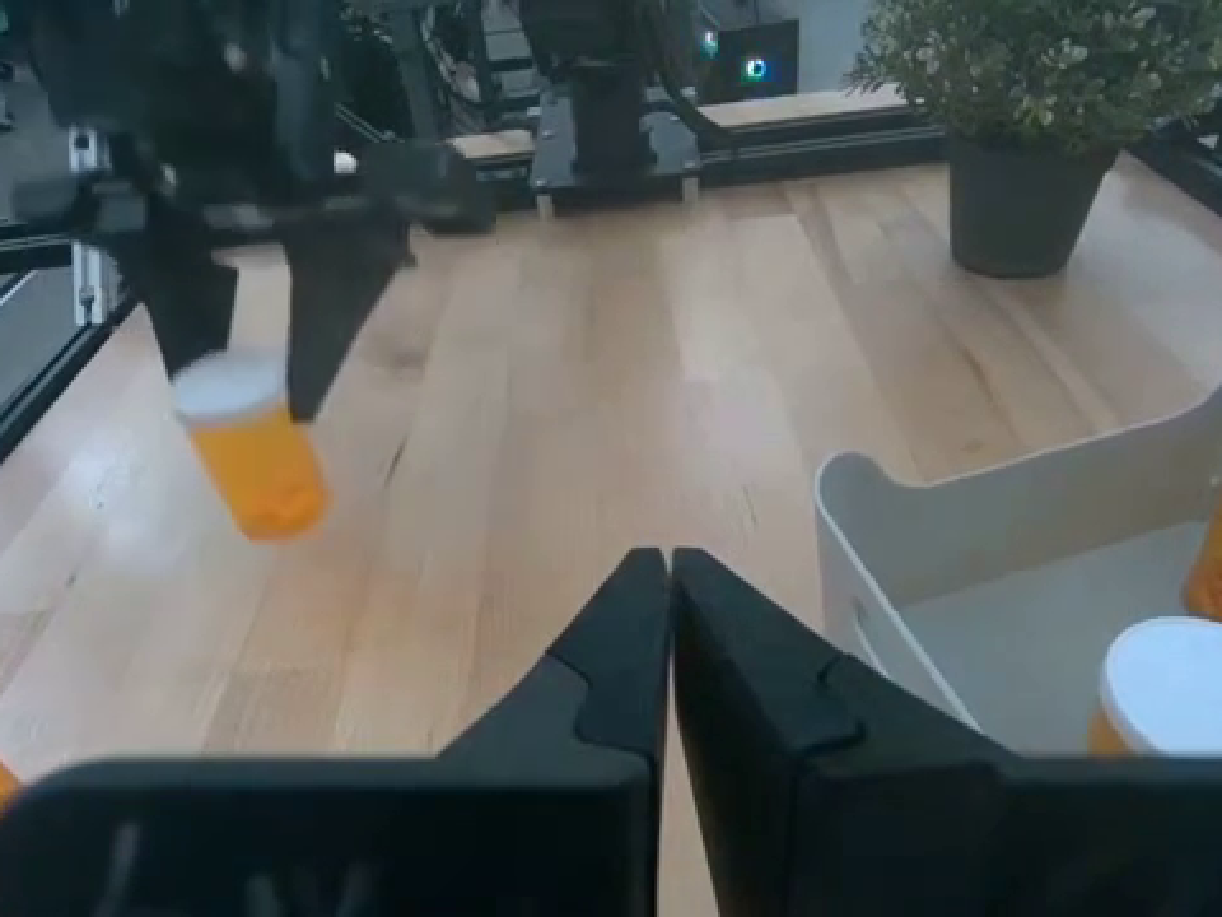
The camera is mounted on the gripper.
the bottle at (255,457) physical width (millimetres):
37
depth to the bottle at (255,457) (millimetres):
313
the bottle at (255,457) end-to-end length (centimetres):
7.9
